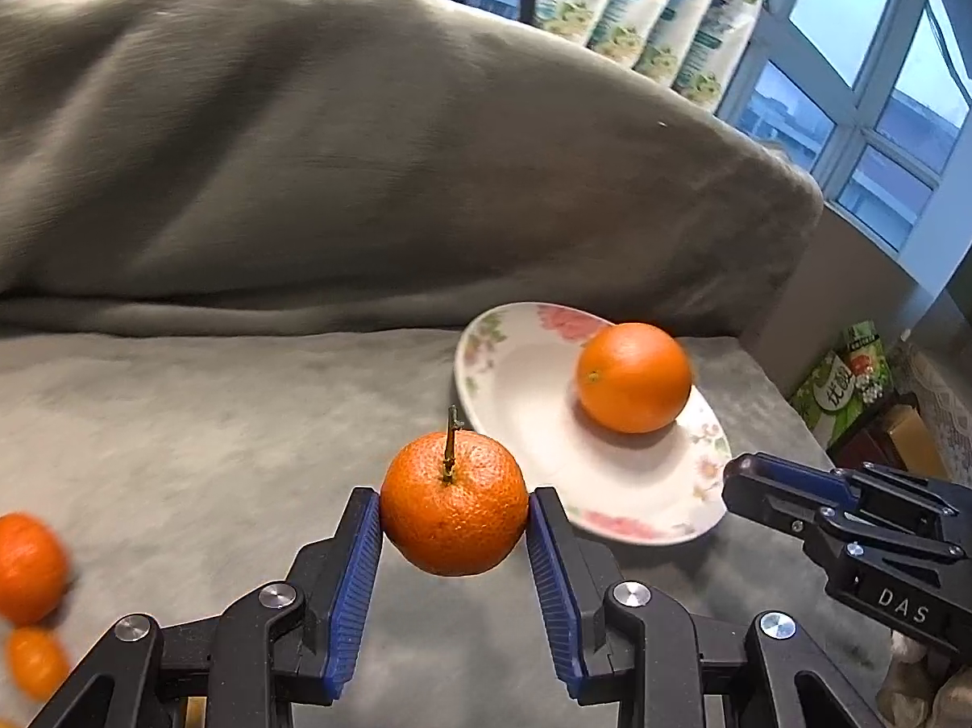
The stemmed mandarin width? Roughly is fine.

4 cm

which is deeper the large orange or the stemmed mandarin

the large orange

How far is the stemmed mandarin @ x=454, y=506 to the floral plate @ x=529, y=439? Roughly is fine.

16 cm

